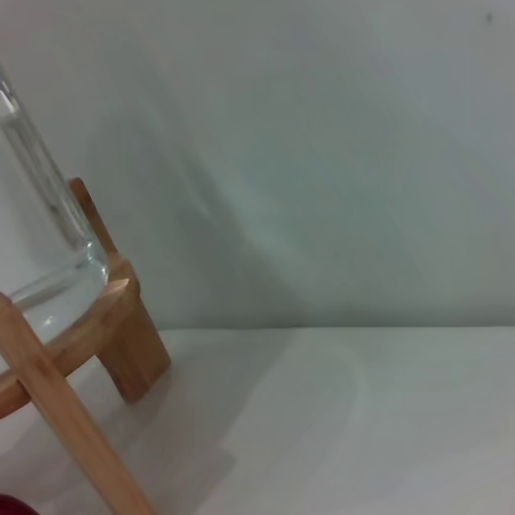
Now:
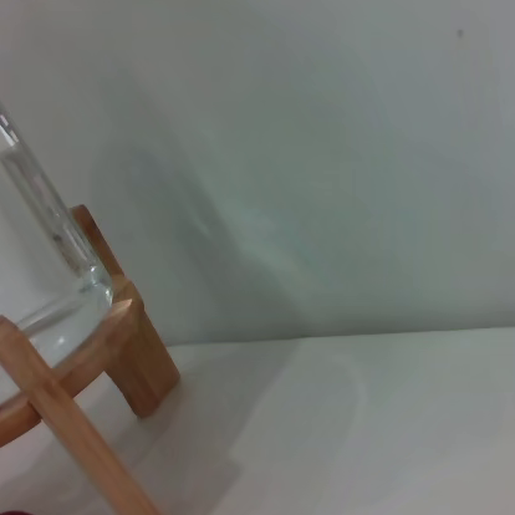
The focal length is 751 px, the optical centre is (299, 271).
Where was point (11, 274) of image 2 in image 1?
[5, 245]
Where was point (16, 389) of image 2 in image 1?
[5, 367]
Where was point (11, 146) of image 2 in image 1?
[12, 112]
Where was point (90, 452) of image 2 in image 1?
[80, 435]
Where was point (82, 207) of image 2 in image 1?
[78, 180]
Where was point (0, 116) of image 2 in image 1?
[2, 81]
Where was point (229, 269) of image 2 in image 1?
[228, 253]
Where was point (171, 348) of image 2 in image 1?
[162, 332]
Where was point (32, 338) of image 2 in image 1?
[25, 314]
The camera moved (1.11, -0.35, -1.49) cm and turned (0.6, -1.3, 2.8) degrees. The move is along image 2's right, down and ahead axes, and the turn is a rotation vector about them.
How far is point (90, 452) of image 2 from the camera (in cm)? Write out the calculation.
Match in image 1: (80, 435)
Lens distortion: small
Corrected for the turn = (80, 435) rotated by (-0.6, 1.3, -2.8) degrees = (106, 452)
Shift in x = 106 - 90 = 16 px
Pixels from centre = 106 - 299 = -193 px
Depth = (focal length * move right - pixels from centre * move ahead) / shift = (751 * 1.11 - (-193) * (-1.49)) / 16 = (833.61 - 287.57) / 16 = 546.04 / 16 = 34.1 cm
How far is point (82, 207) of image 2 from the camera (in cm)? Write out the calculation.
Match in image 1: (78, 180)
Lens distortion: small
Corrected for the turn = (78, 180) rotated by (-0.6, 1.3, -2.8) degrees = (93, 199)
Shift in x = 93 - 82 = 11 px
Pixels from centre = 93 - 299 = -206 px
Depth = (focal length * move right - pixels from centre * move ahead) / shift = (751 * 1.11 - (-206) * (-1.49)) / 11 = (833.61 - 306.94) / 11 = 526.67 / 11 = 47.9 cm
